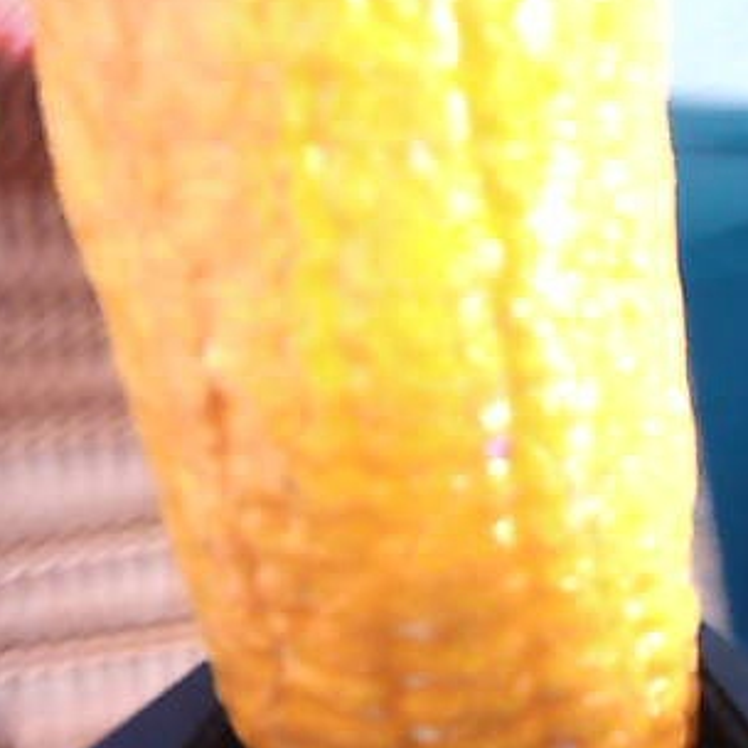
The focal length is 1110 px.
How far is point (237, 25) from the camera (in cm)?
6.7
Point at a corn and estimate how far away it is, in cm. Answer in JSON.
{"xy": [412, 353], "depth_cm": 7.3}
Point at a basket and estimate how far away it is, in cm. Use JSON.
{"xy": [43, 527], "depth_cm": 21.8}
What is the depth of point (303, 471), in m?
0.076
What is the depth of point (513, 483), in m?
0.077
